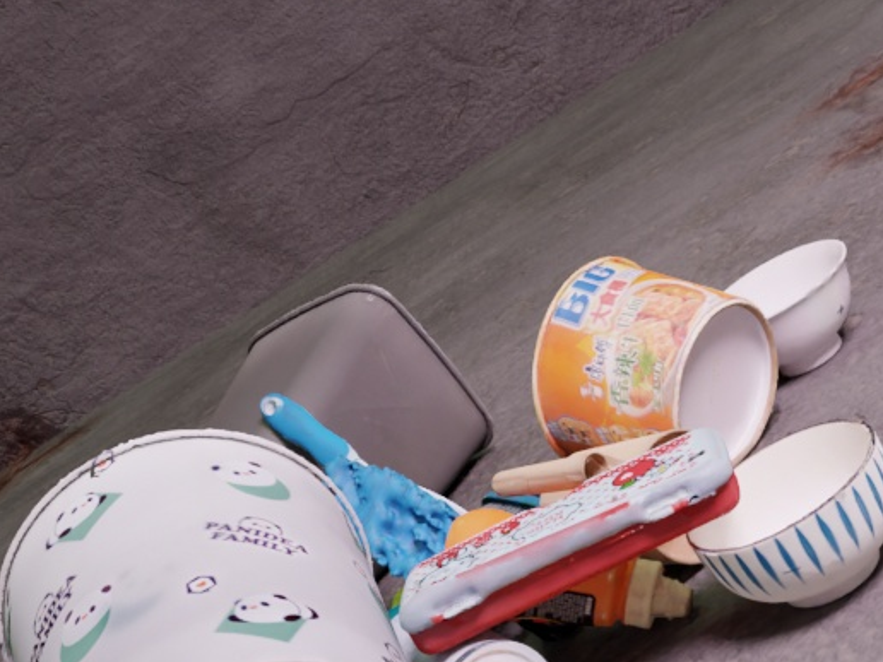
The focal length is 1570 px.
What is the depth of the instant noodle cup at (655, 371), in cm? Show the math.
Edges: (533, 358), (778, 359)
Actual span ≈ 16.7 cm
Span in the image = √((778 - 533)² + (359 - 358)²) = 245 px
Depth = focal length · actual span / span in the image = 1570 · 16.7 / 245 = 107.0 cm
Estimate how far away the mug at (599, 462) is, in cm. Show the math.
Edges: (491, 478), (697, 563)
Actual span ≈ 14.1 cm
Span in the image = √((697 - 491)² + (563 - 478)²) = 223 px
Depth = focal length · actual span / span in the image = 1570 · 14.1 / 223 = 99.3 cm
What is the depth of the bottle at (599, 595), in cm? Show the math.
Edges: (446, 539), (688, 616)
Actual span ≈ 15.2 cm
Span in the image = √((688 - 446)² + (616 - 539)²) = 254 px
Depth = focal length · actual span / span in the image = 1570 · 15.2 / 254 = 94.0 cm
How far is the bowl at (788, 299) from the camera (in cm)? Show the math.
Edges: (751, 304), (846, 244)
Actual span ≈ 8.1 cm
Span in the image = √((846 - 751)² + (304 - 244)²) = 112 px
Depth = focal length · actual span / span in the image = 1570 · 8.1 / 112 = 113.5 cm
